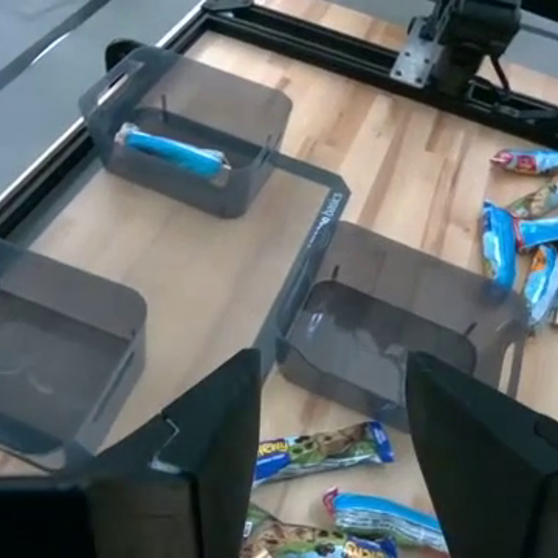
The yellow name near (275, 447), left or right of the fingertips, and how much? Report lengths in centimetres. left 2.1
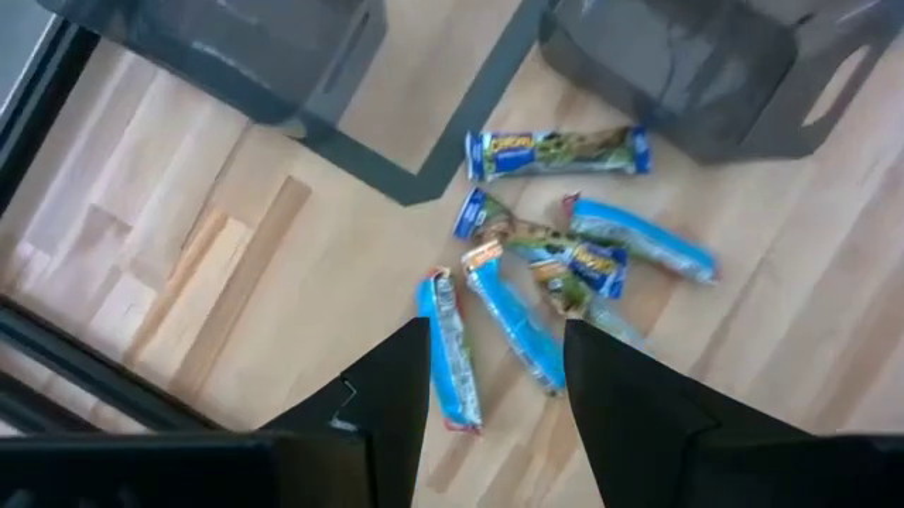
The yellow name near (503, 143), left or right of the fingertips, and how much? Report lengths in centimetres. right 2.4
